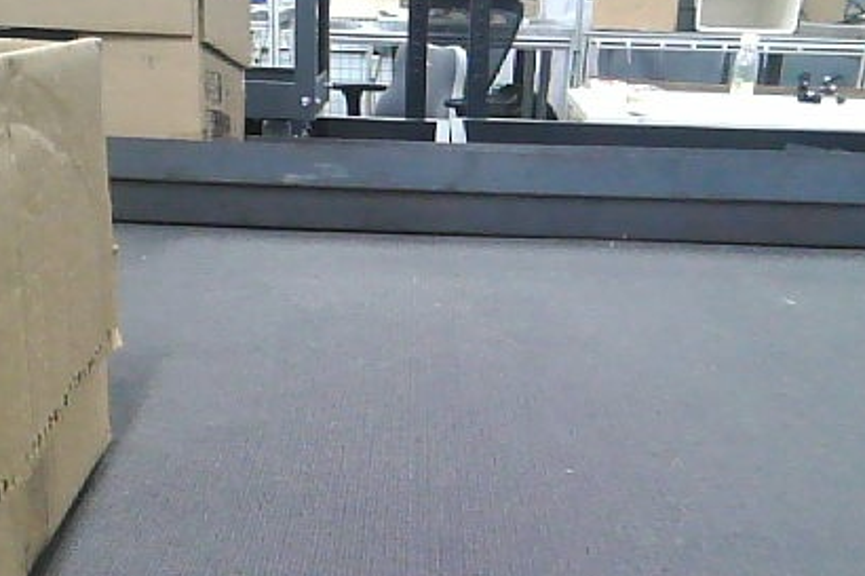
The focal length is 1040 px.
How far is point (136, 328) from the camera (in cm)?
70.2
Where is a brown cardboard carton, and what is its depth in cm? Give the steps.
Location: (171, 89)
Endpoints: (174, 39), (174, 138)
Size in pixels = 138 − 39 = 99 px
Actual size ≈ 8.5 cm
Depth = focal length × actual size / size in pixels = 1040 × 8.5 / 99 = 89.3 cm
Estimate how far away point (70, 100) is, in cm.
42.4
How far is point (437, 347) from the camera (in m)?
0.678
